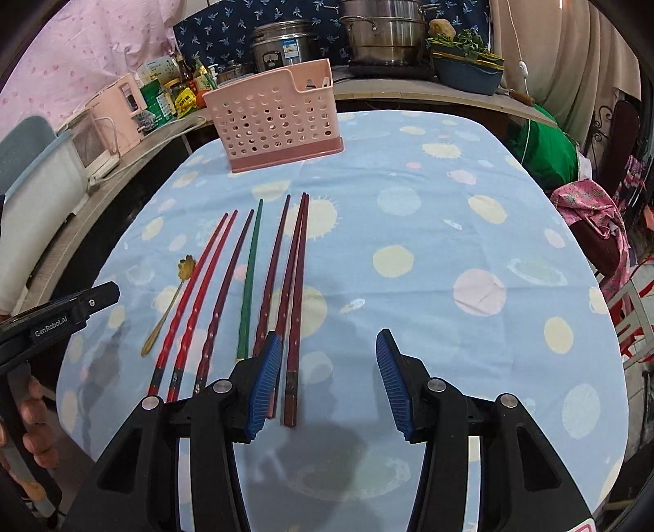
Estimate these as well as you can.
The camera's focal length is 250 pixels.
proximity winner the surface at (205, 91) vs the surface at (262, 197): The surface at (262, 197).
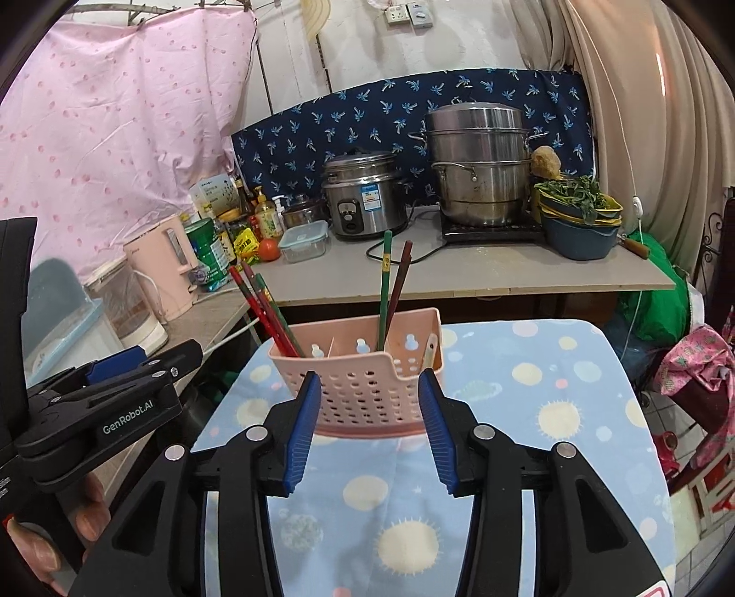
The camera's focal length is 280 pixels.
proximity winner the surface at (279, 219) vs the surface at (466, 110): The surface at (466, 110).
